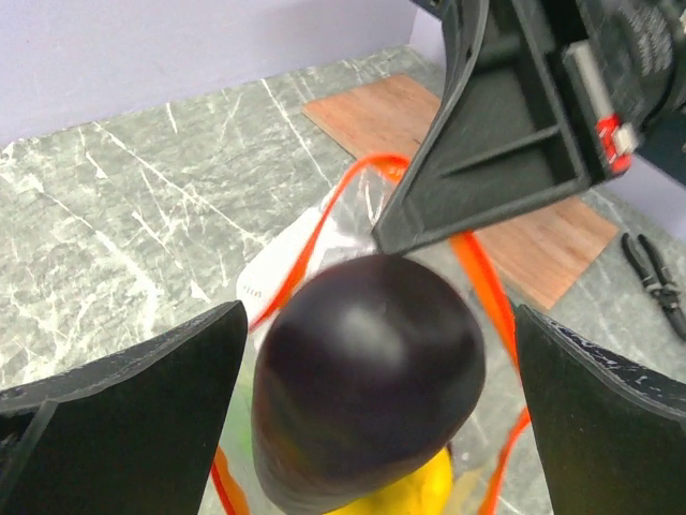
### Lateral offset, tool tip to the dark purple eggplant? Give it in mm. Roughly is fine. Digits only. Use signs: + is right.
-2

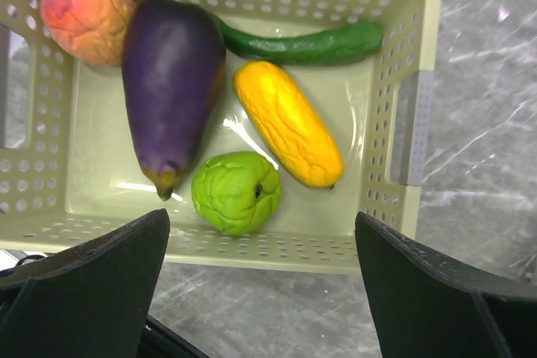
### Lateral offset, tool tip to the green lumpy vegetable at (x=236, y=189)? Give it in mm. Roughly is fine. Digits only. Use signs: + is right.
-21

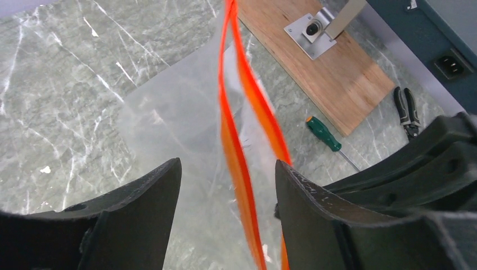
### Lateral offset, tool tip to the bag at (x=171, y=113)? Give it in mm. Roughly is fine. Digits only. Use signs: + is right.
-114

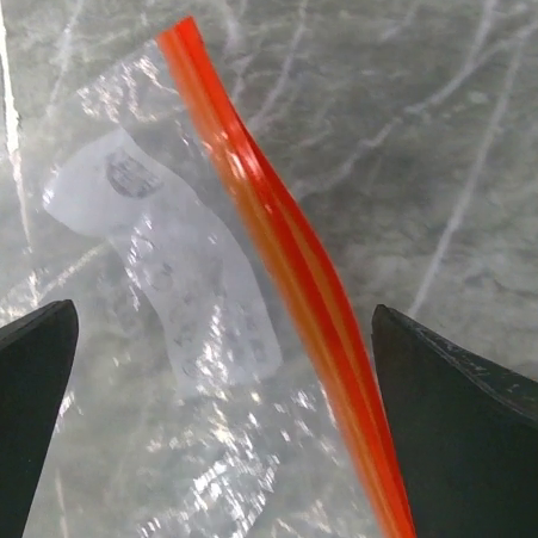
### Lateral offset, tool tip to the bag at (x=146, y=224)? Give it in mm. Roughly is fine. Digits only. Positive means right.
-37

